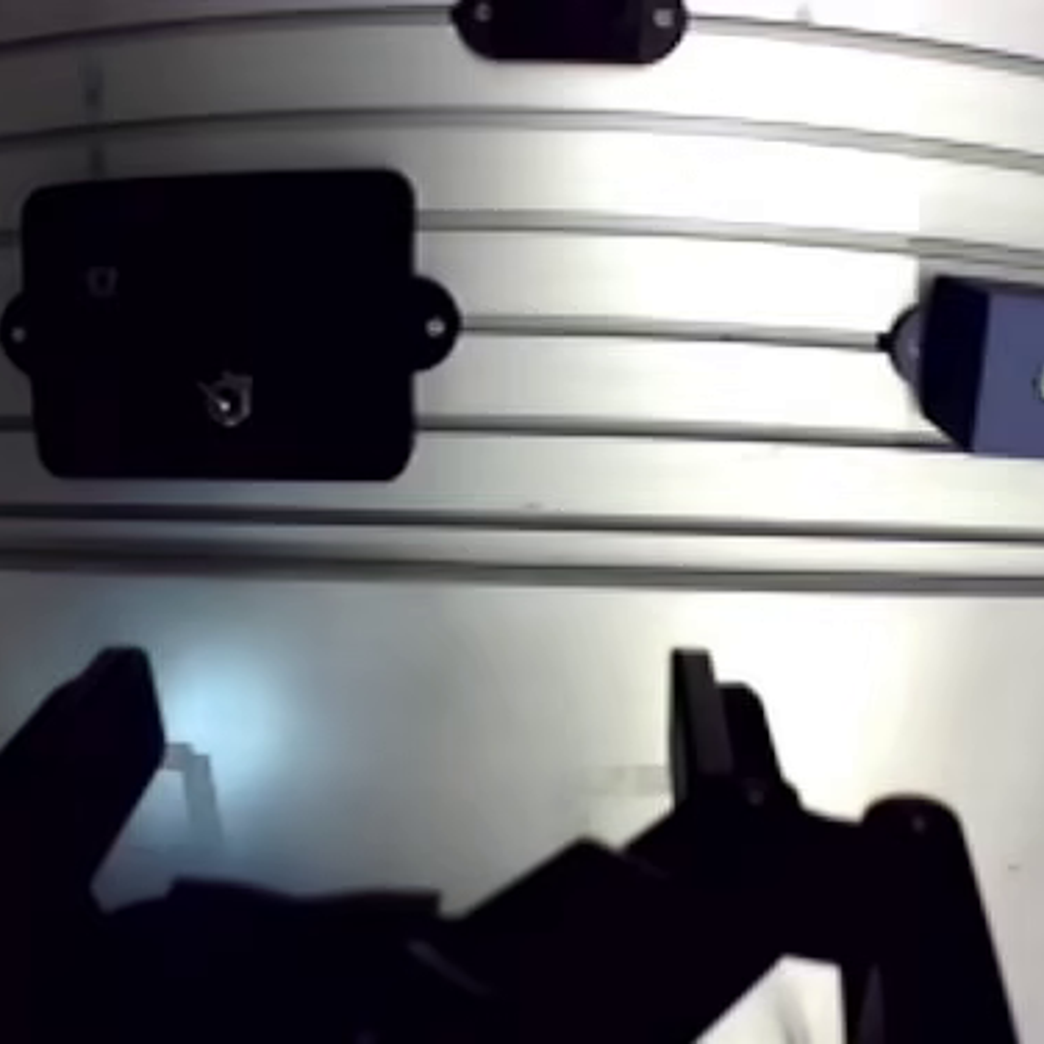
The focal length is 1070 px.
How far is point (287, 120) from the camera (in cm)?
46.1
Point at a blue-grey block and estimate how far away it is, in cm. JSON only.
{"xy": [1020, 370], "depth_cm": 44.4}
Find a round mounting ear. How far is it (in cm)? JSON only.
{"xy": [437, 309], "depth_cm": 48.8}
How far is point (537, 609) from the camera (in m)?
0.542
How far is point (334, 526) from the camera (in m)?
0.536
